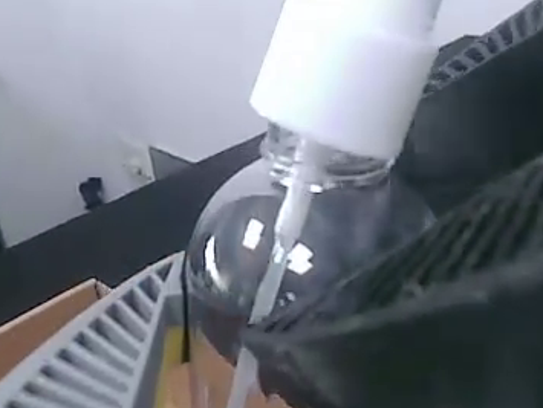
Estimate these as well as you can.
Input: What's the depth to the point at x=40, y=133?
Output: Approx. 1.611 meters
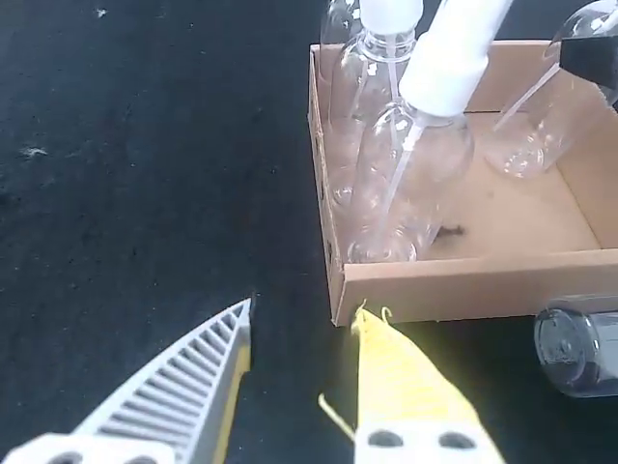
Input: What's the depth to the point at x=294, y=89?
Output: Approx. 0.312 meters
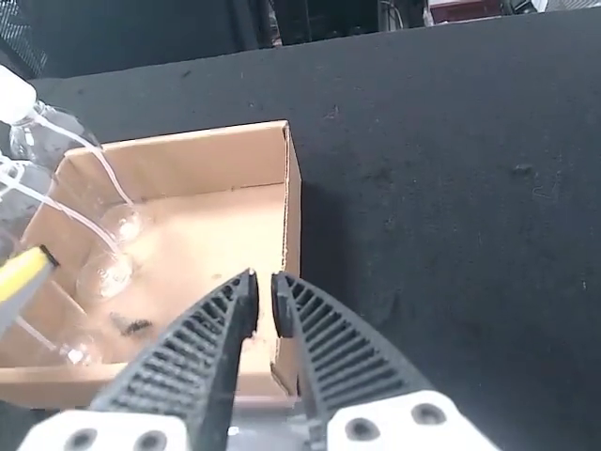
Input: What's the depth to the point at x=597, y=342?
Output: Approx. 0.198 meters
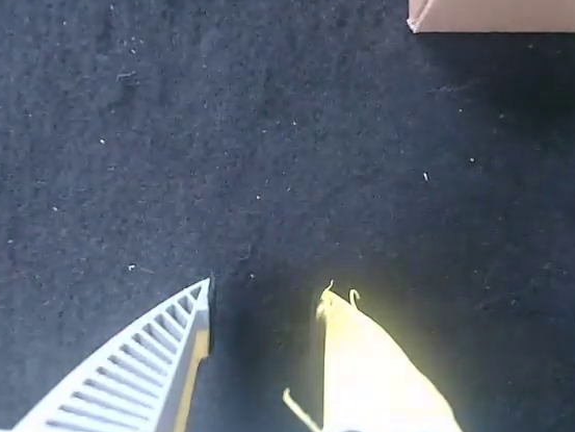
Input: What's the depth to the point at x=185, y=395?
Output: Approx. 0.098 meters
